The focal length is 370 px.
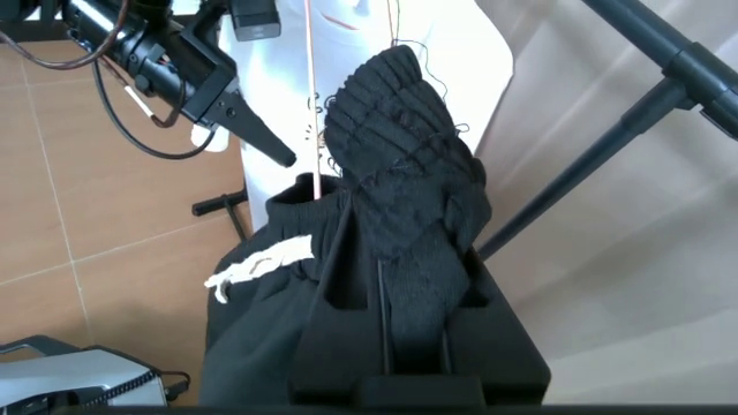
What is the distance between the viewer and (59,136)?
1357 millimetres

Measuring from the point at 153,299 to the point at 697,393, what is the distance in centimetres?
131.9

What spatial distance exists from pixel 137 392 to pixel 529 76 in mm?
1015

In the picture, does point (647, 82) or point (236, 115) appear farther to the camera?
point (647, 82)

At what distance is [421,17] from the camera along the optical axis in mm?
524

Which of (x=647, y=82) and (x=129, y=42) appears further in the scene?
(x=647, y=82)

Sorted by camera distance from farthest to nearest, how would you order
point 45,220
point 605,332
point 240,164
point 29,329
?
point 240,164 → point 45,220 → point 29,329 → point 605,332

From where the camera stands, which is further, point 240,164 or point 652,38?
point 240,164

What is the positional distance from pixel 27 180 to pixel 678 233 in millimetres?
1728

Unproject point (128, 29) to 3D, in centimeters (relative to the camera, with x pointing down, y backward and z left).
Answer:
(-14.0, -29.5, 18.9)

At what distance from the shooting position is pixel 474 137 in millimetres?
636

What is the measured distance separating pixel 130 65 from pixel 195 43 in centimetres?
5.5

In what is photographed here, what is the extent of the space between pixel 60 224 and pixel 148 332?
18.69 inches

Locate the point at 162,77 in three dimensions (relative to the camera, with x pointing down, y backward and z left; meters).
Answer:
(-0.106, -0.308, 0.169)

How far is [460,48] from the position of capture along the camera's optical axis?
1.813ft

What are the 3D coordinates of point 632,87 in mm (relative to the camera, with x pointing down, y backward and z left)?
(-157, -490, -355)

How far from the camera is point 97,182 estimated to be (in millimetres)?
1313

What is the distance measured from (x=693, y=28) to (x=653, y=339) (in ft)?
1.38

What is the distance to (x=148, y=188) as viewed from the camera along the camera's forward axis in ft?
4.48

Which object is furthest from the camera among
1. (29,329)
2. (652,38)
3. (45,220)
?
(45,220)

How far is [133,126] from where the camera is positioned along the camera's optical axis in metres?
1.47

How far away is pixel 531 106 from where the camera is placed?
61.4 centimetres

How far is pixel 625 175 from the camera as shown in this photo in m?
0.52
